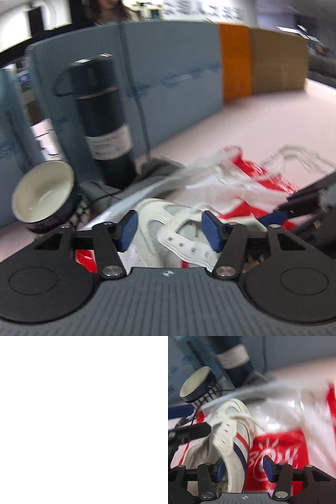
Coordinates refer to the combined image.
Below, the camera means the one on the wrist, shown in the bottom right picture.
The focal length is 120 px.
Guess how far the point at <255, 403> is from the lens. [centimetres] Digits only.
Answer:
25.2
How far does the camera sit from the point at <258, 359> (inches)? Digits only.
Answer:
12.8
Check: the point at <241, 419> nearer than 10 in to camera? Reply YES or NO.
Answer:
YES
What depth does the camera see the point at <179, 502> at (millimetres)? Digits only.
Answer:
41
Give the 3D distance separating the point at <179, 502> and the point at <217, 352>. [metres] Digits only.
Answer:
0.275
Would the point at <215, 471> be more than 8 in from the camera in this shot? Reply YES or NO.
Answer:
NO
